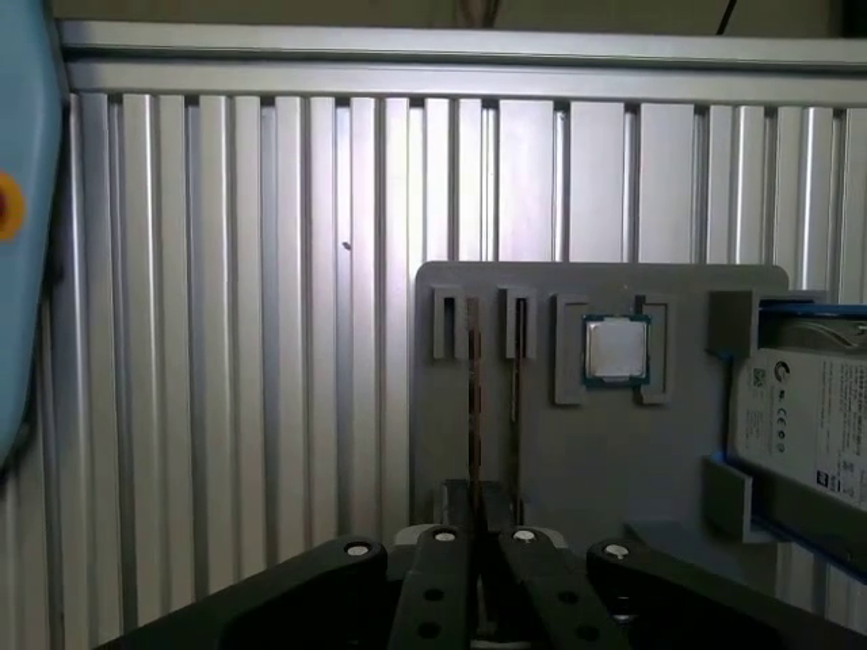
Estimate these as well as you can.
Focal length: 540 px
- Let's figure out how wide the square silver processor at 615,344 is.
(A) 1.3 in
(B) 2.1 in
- A
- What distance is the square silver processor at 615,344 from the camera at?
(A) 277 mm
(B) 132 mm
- A
